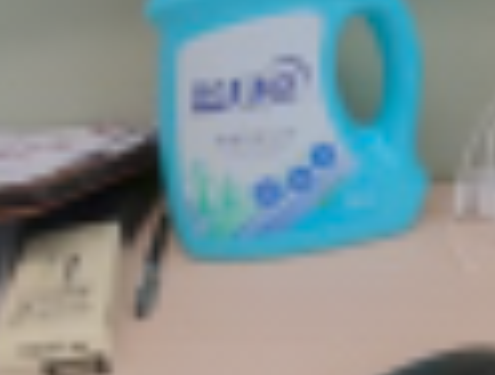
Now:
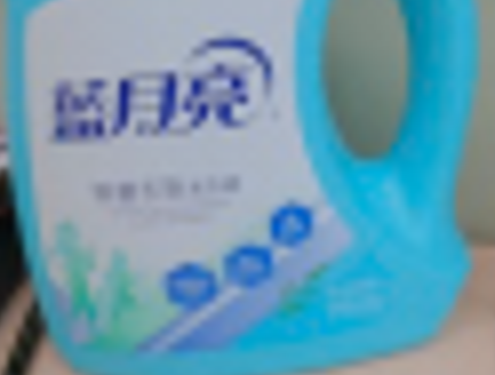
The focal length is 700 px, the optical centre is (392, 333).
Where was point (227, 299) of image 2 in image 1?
[288, 200]
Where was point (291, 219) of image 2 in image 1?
[322, 152]
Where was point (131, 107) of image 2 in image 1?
[236, 95]
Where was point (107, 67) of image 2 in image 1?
[224, 73]
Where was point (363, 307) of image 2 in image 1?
[364, 205]
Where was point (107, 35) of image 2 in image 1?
[223, 57]
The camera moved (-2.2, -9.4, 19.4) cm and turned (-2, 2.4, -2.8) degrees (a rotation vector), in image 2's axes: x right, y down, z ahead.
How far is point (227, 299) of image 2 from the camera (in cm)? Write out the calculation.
Match in image 1: (288, 200)
Lens distortion: small
With the camera's turn undone = (288, 200) rotated by (2, -2.4, 2.8) degrees = (264, 168)
Shift in y = 168 − 299 = -131 px
Pixels from centre = 168 − 333 = -165 px
Depth = (focal length × move down − pixels from centre × move ahead) / shift = (700 × (-9.4) − (-165) × 19.4) / (-131) = (-6580 − (-3201)) / (-131) = -3379 / (-131) = 25.8 cm
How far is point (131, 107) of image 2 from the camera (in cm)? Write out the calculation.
Match in image 1: (236, 95)
Lens distortion: too large to triangulate
Depth by eye ≈ 20.3 cm
